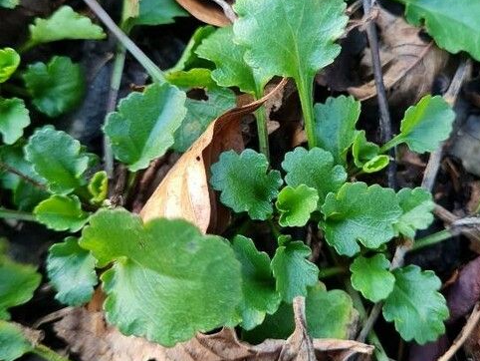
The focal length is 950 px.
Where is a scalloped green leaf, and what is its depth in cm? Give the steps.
Location: (163, 275)
Edges: (84, 233), (237, 319)
Size in pixels = √((237 - 84)² + (319 - 233)²) = 176 px
Physical size ≈ 3.9 cm
Depth = focal length · physical size / size in pixels = 950 · 3.9 / 176 = 21.1 cm
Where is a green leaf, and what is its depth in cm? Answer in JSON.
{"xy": [291, 23], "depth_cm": 24.2}
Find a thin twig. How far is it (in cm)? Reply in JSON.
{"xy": [113, 26], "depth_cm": 26.1}
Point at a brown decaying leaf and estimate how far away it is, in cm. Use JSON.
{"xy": [188, 357], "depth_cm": 22.6}
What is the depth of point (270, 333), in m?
0.232
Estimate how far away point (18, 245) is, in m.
0.245
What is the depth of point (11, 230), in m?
0.246
